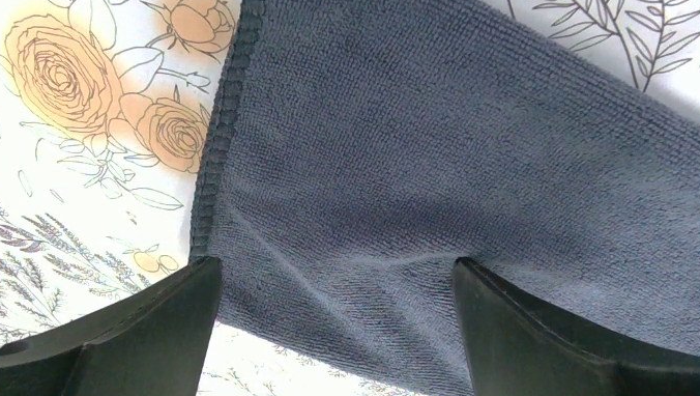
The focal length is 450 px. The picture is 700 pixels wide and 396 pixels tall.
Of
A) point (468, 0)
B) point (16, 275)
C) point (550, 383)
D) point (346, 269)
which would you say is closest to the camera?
point (550, 383)

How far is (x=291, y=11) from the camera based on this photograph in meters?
0.115

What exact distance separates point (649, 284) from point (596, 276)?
0.053 feet

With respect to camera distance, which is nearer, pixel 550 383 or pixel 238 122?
pixel 550 383

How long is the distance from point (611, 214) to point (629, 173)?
14 mm

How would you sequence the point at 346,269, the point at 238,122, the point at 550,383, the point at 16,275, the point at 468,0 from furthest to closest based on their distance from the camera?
the point at 16,275
the point at 346,269
the point at 238,122
the point at 468,0
the point at 550,383

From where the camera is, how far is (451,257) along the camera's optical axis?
146mm

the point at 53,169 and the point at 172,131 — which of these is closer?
the point at 172,131

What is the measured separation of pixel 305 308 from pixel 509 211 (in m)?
0.084

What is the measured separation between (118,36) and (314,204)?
0.252 ft

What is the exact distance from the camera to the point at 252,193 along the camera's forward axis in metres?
0.146

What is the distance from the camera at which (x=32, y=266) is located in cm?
20.4

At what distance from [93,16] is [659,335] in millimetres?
205

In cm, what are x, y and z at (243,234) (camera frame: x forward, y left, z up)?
(15.7, 3.8, -1.3)

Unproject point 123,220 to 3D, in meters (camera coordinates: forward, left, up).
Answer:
(0.174, 0.090, -0.009)

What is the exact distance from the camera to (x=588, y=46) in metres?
0.108

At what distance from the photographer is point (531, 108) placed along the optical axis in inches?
4.57

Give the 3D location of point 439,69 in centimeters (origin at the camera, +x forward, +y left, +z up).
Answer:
(11.5, -2.3, 3.3)

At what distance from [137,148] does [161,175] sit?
0.012 m

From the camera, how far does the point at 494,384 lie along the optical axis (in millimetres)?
110

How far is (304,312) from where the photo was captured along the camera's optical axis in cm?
17.2

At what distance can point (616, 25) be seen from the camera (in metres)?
0.104

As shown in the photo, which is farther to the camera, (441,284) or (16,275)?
(16,275)
